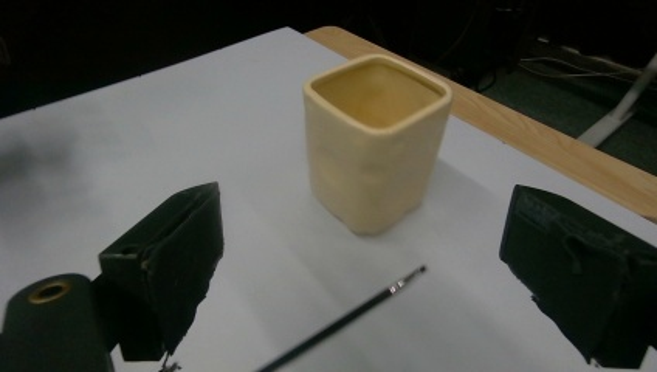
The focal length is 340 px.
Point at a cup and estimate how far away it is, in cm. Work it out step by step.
Location: (377, 104)
Edge pixels: (340, 220), (388, 58)
Apparent span = sqrt((388 - 340)^2 + (220 - 58)^2) = 169 px
Actual span: about 13.3 cm
Distance = focal length * actual span / apparent span = 340 * 13.3 / 169 = 26.8 cm
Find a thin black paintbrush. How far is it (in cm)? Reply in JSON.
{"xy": [391, 290], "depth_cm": 24.6}
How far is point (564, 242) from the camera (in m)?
0.071
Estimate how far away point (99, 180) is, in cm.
32.7
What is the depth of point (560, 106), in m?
1.469
